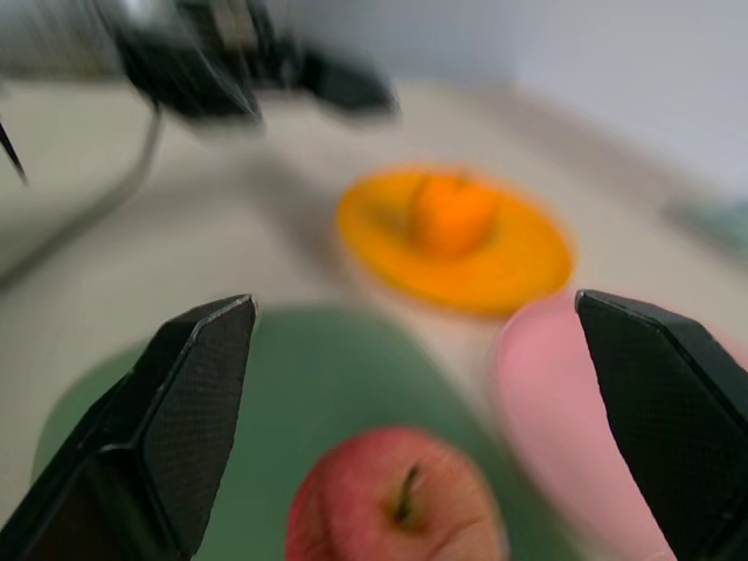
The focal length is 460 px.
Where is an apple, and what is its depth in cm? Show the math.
Location: (393, 496)
Edges: (297, 494), (491, 494)
Size in pixels = 491 - 297 = 194 px
Physical size ≈ 6.9 cm
Depth = focal length * physical size / size in pixels = 460 * 6.9 / 194 = 16.4 cm
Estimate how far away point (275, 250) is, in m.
0.35
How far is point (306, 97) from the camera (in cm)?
25.8
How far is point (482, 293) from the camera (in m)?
0.34
